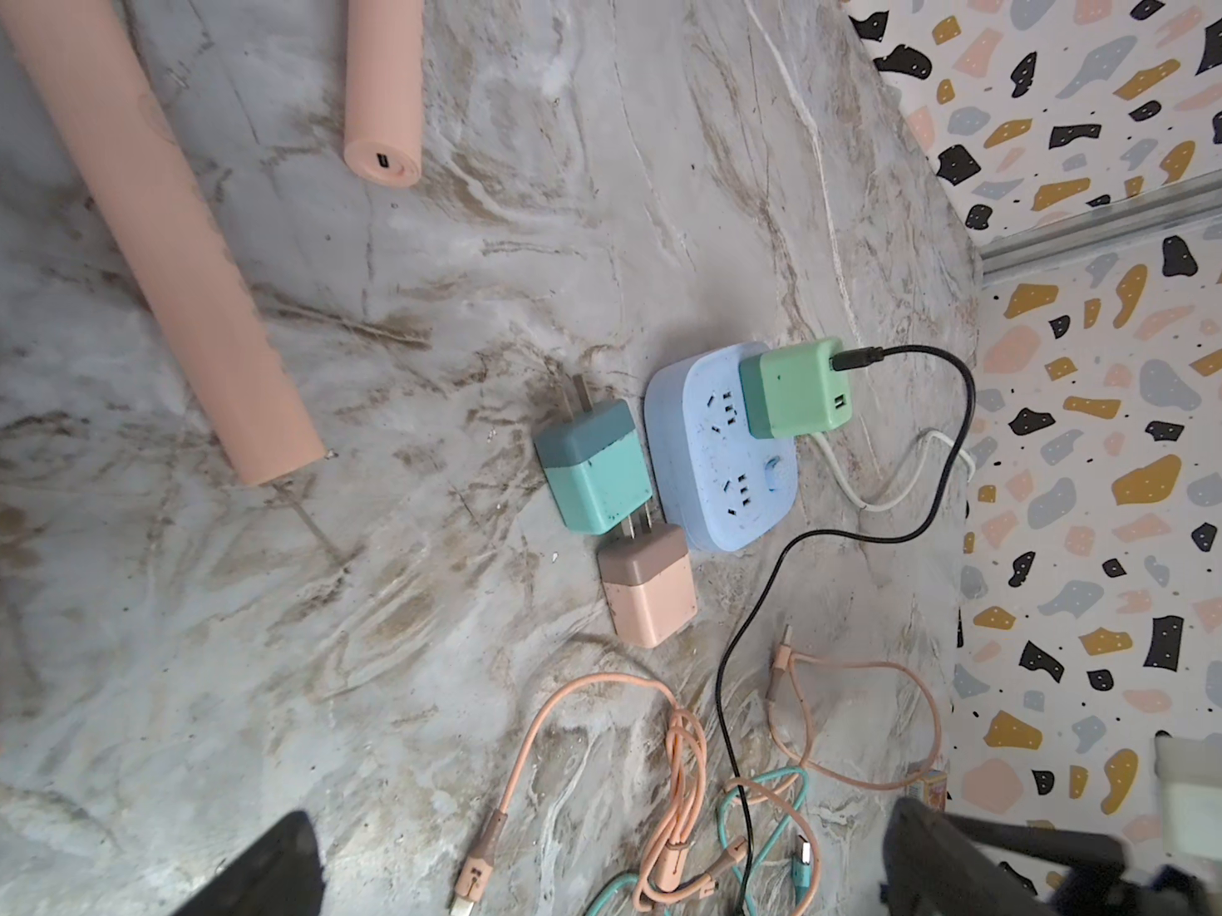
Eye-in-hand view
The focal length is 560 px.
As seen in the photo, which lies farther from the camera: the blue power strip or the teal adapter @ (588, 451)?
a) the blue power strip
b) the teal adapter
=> a)
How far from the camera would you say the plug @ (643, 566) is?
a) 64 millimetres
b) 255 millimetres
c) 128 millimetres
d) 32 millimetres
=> b)
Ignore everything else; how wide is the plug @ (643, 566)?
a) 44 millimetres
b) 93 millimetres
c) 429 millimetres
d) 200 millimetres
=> a)
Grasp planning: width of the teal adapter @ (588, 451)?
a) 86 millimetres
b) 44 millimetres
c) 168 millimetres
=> b)
